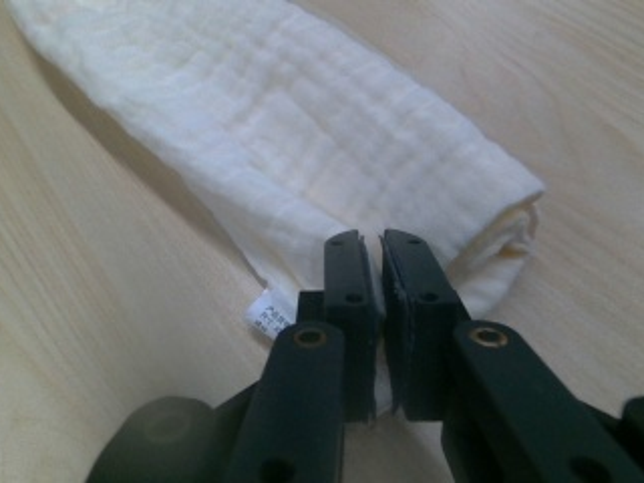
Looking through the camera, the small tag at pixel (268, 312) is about 0.112 m away.
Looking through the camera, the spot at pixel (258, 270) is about 0.110 m away.
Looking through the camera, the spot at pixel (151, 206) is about 0.139 m away.
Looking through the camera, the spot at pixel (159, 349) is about 0.117 m away.
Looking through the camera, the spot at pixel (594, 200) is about 0.127 m away.
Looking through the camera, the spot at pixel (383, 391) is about 0.093 m away.
